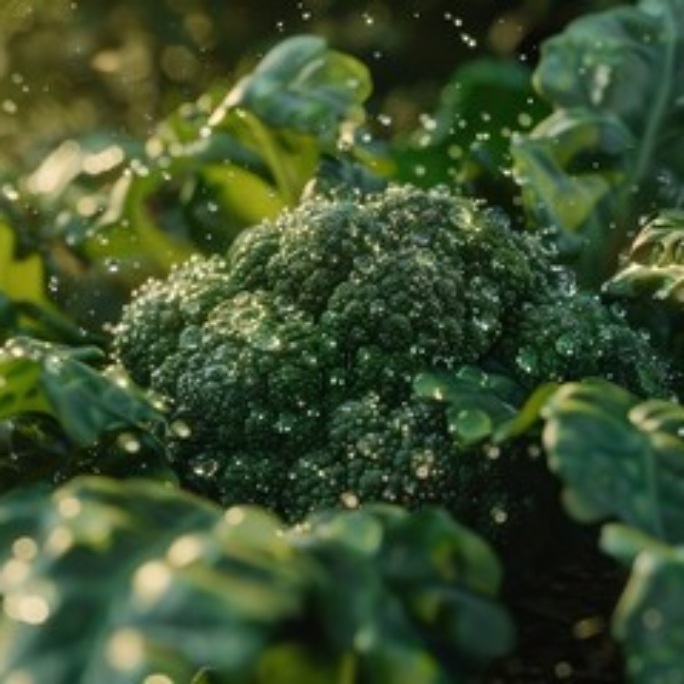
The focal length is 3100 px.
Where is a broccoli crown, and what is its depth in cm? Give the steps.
Pixel: (360, 349)
Edges: (138, 377), (634, 332)
Size in the image = sqrt((634 - 138)**2 + (377 - 332)**2) = 498 px
Actual size ~ 16.3 cm
Distance = focal length * actual size / size in the image = 3100 * 16.3 / 498 = 101.5 cm
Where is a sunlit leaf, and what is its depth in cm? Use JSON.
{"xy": [656, 465], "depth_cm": 82.0}
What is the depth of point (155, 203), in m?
1.194
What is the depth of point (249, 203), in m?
1.172
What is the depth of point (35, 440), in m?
1.002
